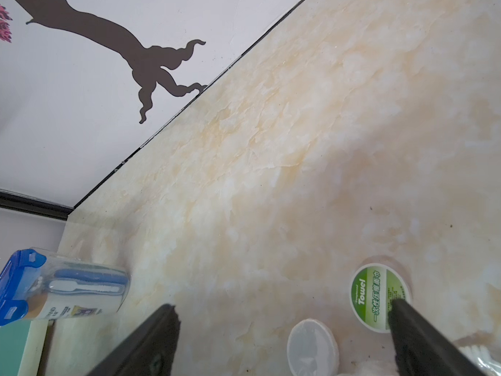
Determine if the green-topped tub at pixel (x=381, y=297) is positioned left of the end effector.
No
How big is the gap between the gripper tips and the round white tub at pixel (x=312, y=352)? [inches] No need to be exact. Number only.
6
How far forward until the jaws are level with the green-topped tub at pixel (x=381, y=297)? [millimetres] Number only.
74
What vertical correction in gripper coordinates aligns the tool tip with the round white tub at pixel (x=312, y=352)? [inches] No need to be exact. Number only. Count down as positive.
5
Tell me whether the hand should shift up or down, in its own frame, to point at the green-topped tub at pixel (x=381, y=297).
down
